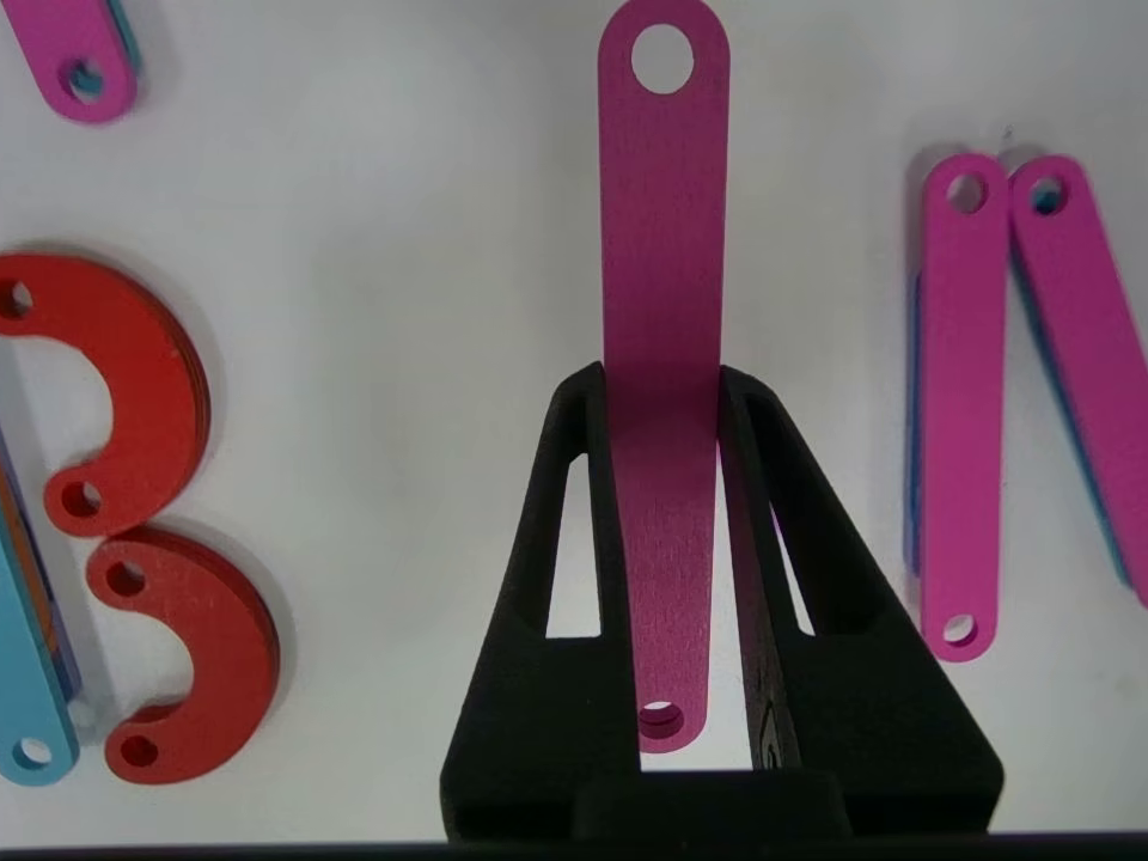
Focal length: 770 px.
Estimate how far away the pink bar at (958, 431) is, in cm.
19.8
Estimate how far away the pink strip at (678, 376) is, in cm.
12.6
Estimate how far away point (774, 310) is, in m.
0.196
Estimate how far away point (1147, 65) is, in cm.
18.7
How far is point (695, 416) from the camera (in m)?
0.127
